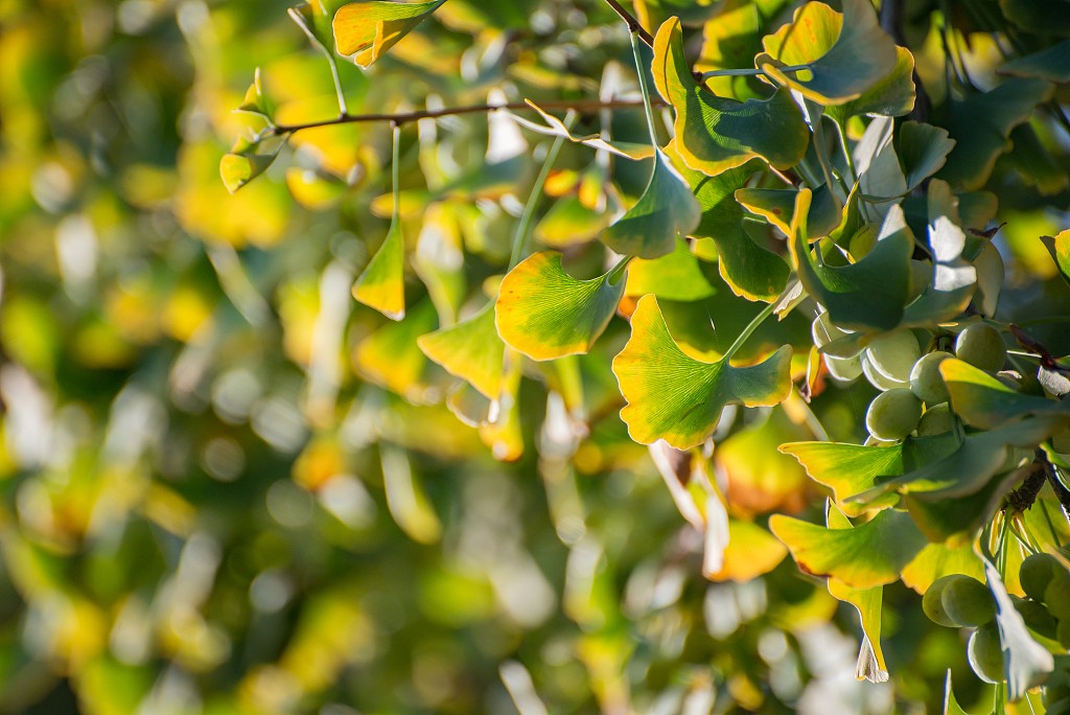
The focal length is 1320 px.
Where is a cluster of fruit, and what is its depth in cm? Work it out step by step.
Pixel: (908, 374)
Edges: (834, 376), (1000, 368)
Apparent span = √((1000 − 834)² + (376 − 368)²) = 166 px
Actual span ≈ 6.3 cm
Distance = focal length × actual span ÷ apparent span = 1320 × 6.3 ÷ 166 = 50.1 cm
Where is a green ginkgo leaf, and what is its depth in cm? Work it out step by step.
Pixel: (685, 384)
Edges: (613, 370), (787, 396)
Apparent span = √((787 − 613)² + (396 − 370)²) = 176 px
Actual span ≈ 6.8 cm
Distance = focal length × actual span ÷ apparent span = 1320 × 6.8 ÷ 176 = 51.0 cm
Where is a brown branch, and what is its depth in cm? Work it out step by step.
Pixel: (458, 109)
Edges: (269, 132), (657, 99)
Apparent span = √((657 − 269)² + (132 − 99)²) = 389 px
Actual span ≈ 18.4 cm
Distance = focal length × actual span ÷ apparent span = 1320 × 18.4 ÷ 389 = 62.4 cm
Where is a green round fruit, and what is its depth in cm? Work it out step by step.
Pixel: (985, 653)
Edges: (982, 625), (991, 682)
Apparent span = √((991 − 982)² + (682 − 625)²) = 58 px
Actual span ≈ 2.2 cm
Distance = focal length × actual span ÷ apparent span = 1320 × 2.2 ÷ 58 = 50.1 cm
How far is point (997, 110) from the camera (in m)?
0.607
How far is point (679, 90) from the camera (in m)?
0.500
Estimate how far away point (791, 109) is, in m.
0.518
